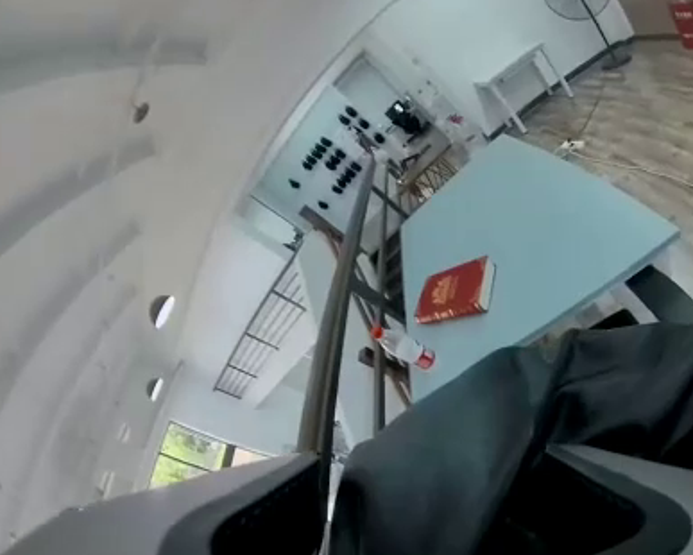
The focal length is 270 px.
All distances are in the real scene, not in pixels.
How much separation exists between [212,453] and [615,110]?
32.424 ft

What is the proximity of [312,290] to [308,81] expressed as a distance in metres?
2.690

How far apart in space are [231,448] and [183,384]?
214.4 cm

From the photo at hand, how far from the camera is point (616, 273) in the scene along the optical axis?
0.377 meters

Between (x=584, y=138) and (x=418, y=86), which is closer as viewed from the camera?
(x=584, y=138)

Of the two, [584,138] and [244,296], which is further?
[244,296]

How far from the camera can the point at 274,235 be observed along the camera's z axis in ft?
19.841

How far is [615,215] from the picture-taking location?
1.453ft

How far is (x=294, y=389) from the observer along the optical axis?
862.6 cm

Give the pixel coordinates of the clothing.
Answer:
(667, 387)

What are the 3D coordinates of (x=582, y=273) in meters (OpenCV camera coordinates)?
(0.511, -0.029, 0.451)

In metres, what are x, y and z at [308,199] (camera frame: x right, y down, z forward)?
(-0.820, -1.638, 5.931)

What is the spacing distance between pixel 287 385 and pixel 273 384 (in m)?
1.818

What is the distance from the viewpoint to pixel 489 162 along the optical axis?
119.0cm

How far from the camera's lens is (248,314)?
5632 millimetres

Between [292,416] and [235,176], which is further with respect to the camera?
[292,416]

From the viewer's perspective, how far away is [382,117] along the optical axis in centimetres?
497.5

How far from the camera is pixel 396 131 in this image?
16.703 feet
